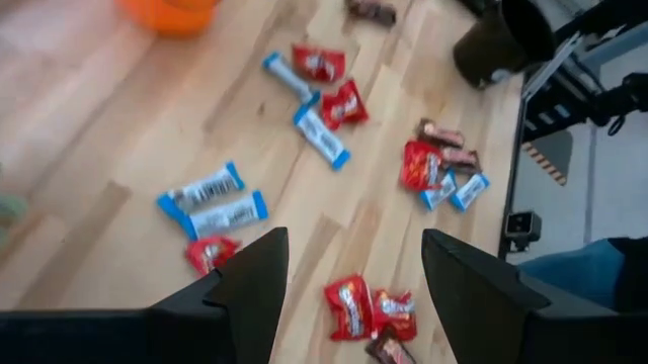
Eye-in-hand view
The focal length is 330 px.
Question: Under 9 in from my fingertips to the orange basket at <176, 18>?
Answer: no

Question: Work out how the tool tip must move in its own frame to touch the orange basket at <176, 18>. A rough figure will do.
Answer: It's 17 cm left, 11 cm up and 30 cm forward in the gripper's frame.

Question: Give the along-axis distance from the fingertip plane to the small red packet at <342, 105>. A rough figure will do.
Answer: Something like 37 cm.

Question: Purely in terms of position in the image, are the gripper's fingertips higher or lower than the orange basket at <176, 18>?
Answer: The gripper's fingertips are lower in the image.

